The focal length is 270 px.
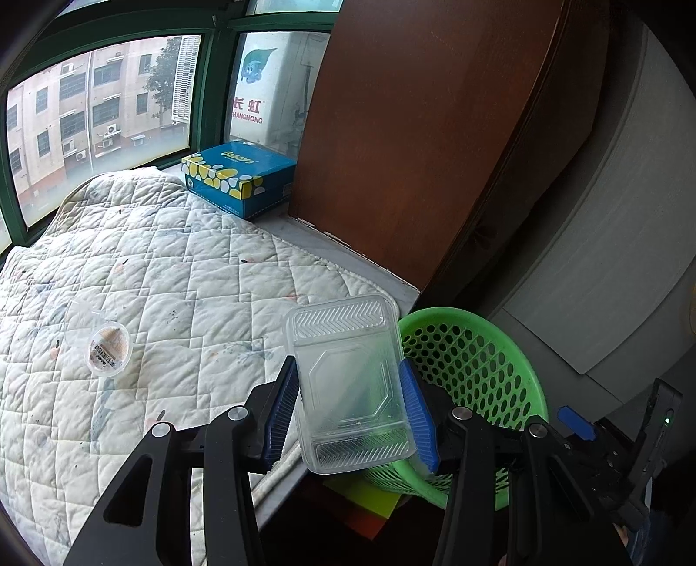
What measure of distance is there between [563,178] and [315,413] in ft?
2.33

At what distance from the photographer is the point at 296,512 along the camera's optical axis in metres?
0.36

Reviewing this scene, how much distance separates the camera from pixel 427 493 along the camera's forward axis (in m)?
0.18

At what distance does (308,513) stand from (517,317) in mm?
653

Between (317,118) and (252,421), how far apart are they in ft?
1.42

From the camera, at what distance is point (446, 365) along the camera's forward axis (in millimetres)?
413

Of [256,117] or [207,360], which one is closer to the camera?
[207,360]

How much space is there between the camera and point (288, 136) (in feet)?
2.95

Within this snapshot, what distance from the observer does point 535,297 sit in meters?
0.54

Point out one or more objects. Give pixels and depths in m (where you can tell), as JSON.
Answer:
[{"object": "clear plastic tray", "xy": [348, 383]}, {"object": "blue tissue box", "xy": [239, 178], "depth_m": 0.402}, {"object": "brown wooden panel", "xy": [413, 130], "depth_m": 0.304}, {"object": "quilted bed", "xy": [174, 278], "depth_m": 0.331}, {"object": "small cup", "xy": [108, 348]}, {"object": "green basket", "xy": [487, 331], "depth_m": 0.353}]

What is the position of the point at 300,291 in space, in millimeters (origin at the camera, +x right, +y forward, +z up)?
(-66, 375, 6)

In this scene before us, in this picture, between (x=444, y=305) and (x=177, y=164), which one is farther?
(x=444, y=305)

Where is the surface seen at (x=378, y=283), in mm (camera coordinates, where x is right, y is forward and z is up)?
(51, 435, 21)

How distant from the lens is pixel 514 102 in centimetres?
21.1

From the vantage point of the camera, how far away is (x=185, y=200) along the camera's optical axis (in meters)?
0.46

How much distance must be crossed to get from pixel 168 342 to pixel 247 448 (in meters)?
0.28

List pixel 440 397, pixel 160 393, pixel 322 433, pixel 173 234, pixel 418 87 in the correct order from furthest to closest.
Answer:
pixel 173 234, pixel 418 87, pixel 160 393, pixel 322 433, pixel 440 397

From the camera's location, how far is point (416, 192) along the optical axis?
35.5 cm
